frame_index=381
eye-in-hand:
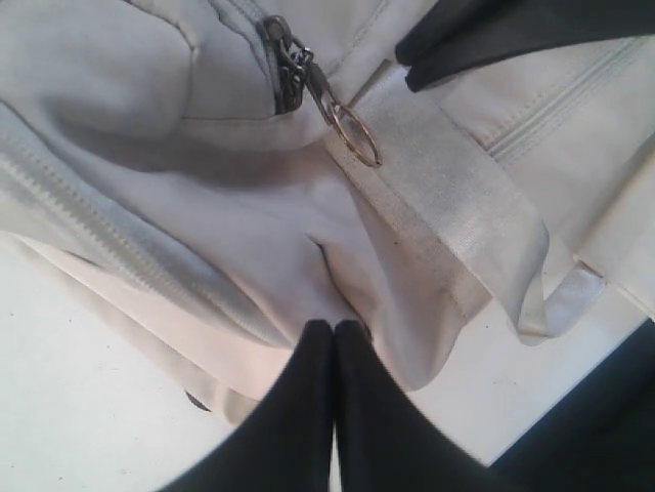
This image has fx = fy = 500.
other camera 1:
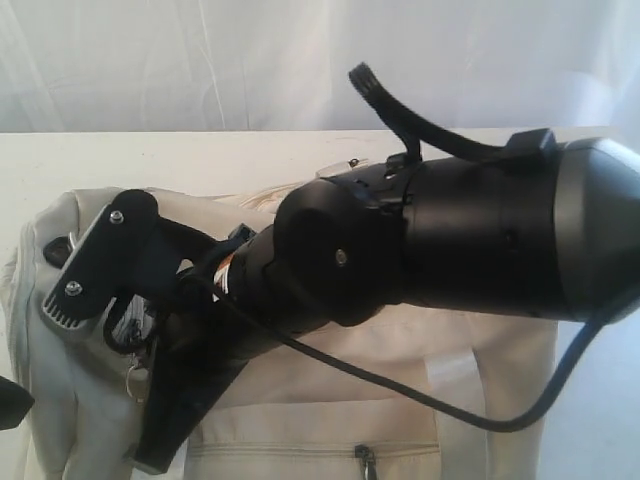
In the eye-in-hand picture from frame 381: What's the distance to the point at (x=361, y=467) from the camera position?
about 0.064 metres
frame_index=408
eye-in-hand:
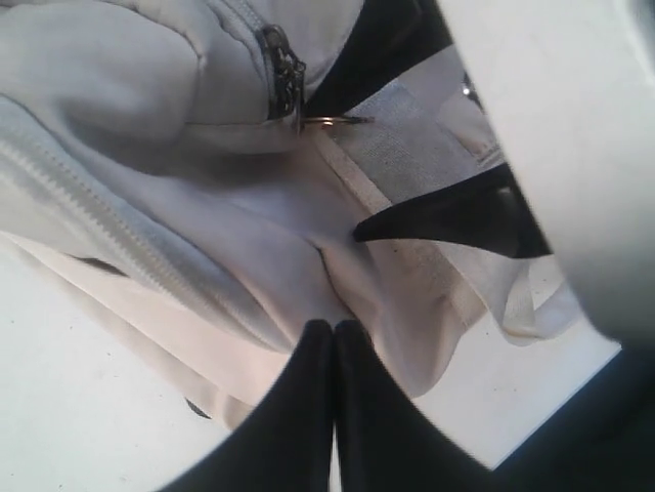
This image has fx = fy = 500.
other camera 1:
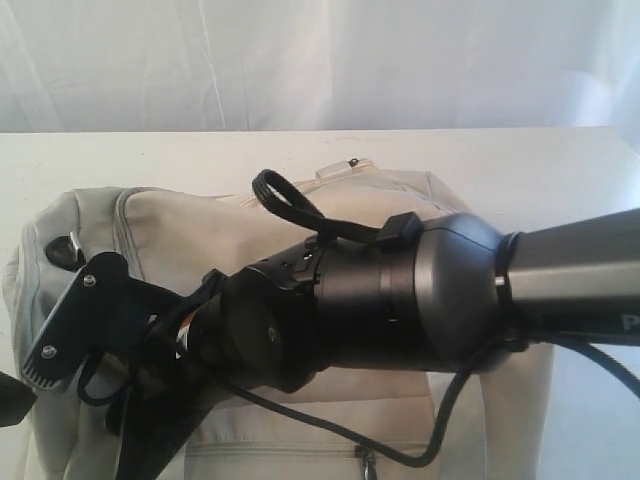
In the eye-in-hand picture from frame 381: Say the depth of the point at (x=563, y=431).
about 0.273 metres
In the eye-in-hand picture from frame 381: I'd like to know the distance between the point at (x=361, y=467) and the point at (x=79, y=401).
about 0.237 metres
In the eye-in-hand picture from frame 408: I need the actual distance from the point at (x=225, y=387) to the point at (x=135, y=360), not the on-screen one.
about 0.051 metres
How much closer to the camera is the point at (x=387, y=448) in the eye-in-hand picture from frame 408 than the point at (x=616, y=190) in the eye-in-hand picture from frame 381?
0.191 metres
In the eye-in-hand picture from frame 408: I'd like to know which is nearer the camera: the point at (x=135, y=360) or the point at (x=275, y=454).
the point at (x=275, y=454)
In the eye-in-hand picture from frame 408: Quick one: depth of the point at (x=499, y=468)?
about 0.268 metres
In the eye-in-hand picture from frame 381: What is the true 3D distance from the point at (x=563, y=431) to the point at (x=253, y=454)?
about 0.260 metres
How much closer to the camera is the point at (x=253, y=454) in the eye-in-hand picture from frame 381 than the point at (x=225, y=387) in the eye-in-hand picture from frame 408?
0.184 metres
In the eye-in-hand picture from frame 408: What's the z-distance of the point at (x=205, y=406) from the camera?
about 0.253 metres
